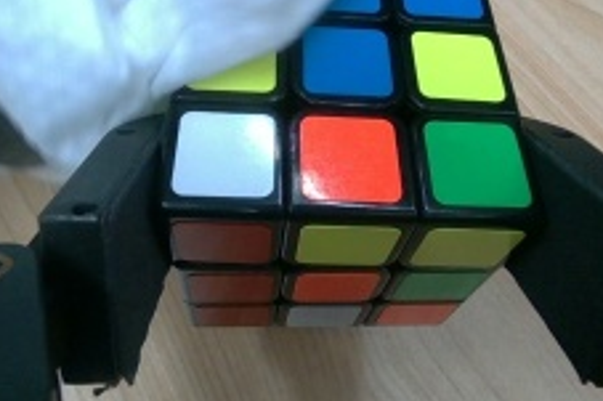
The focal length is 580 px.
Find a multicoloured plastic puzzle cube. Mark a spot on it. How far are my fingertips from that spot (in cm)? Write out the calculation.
Where the fingertips would meet: at (323, 176), depth: about 11.2 cm
Multicoloured plastic puzzle cube: at (349, 163), depth: about 7.7 cm
Forward = object depth - fingertip depth = 7.7 - 11.2 = -3.5 cm
Right of the fingertips: about 0.1 cm
Down from the fingertips: about -0.4 cm
Distance = sqrt(forward^2 + right^2 + down^2) = sqrt((-3.5)^2 + 0.1^2 + (-0.4)^2) = 3.5 cm
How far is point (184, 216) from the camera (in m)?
0.072
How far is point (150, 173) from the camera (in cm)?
7.6
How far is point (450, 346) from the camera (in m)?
0.161
